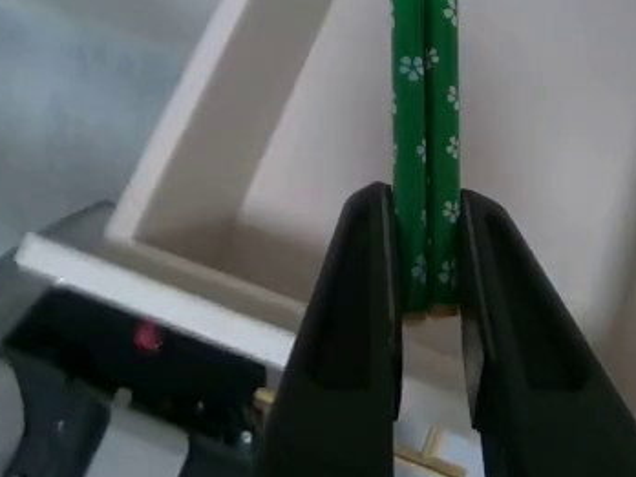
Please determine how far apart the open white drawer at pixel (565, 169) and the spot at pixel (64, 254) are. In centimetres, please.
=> 38.3
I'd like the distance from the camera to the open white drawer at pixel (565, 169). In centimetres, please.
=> 48.8
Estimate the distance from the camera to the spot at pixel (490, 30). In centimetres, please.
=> 50.9
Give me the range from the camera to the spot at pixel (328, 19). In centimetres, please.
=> 54.2
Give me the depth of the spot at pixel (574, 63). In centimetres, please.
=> 48.5
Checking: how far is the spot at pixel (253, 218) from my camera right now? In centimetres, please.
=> 51.4
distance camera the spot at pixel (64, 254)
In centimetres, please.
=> 34.3
